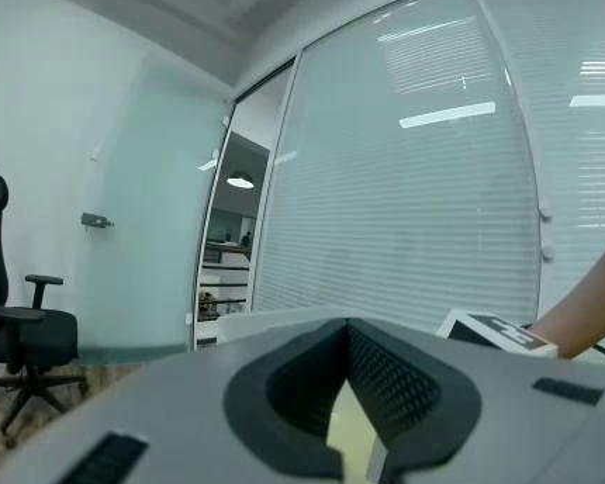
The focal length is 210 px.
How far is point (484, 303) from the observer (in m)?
0.413

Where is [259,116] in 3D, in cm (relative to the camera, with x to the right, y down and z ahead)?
(-51.9, -137.3, 212.5)

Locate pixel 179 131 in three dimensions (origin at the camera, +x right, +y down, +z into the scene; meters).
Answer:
(-1.053, -0.871, 1.544)

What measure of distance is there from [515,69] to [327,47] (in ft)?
3.486

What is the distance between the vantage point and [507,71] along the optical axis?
0.340 meters

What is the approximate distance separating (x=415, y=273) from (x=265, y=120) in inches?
91.46

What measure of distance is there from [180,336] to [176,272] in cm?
57.2

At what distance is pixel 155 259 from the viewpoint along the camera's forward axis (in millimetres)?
1569

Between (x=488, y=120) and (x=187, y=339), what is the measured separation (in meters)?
2.422

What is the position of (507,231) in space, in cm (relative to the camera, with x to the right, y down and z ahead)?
(50.9, -1.2, 38.4)

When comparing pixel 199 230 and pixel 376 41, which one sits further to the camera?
pixel 199 230

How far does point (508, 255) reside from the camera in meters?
0.380

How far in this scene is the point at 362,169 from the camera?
2.339 feet

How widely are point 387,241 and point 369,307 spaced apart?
0.719 feet

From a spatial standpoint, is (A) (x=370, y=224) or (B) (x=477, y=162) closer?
(B) (x=477, y=162)

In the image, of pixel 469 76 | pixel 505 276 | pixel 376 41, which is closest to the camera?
pixel 505 276

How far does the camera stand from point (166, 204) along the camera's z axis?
1586 mm

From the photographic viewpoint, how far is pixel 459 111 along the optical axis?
473 millimetres

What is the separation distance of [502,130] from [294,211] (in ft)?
2.720

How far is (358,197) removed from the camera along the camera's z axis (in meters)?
0.714

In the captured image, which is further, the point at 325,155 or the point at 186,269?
the point at 186,269

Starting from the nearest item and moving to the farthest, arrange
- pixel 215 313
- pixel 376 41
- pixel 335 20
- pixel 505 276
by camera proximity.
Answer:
pixel 505 276, pixel 376 41, pixel 335 20, pixel 215 313

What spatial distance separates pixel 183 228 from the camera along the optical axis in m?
1.703
